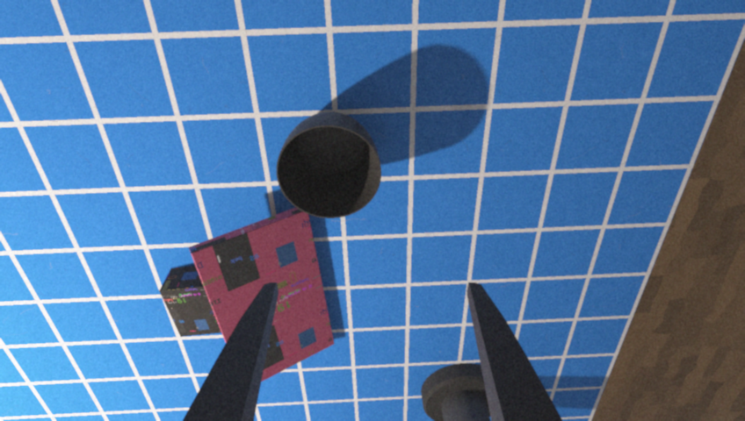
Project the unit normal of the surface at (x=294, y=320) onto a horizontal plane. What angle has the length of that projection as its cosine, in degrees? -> 61
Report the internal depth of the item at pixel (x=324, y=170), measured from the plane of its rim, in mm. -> 49
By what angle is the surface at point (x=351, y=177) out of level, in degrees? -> 71
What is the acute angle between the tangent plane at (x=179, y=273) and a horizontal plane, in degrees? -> 90
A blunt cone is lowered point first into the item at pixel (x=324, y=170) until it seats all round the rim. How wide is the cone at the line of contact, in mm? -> 69
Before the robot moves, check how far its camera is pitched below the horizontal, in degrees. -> 57
